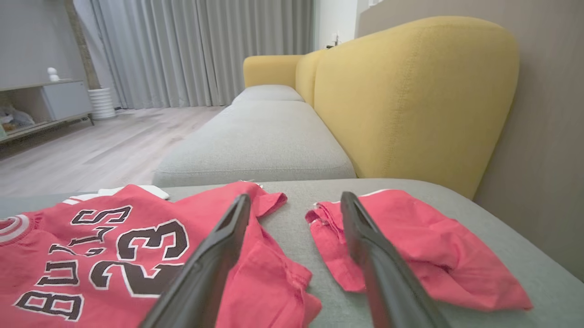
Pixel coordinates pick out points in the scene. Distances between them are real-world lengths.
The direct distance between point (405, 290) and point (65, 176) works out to 6.2 ft.
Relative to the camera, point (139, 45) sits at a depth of 10.0 ft.
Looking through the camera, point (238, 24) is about 10.0 ft away.
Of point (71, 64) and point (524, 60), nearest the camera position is point (524, 60).
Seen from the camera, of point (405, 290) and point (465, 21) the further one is point (465, 21).
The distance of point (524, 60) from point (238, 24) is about 11.2 ft.
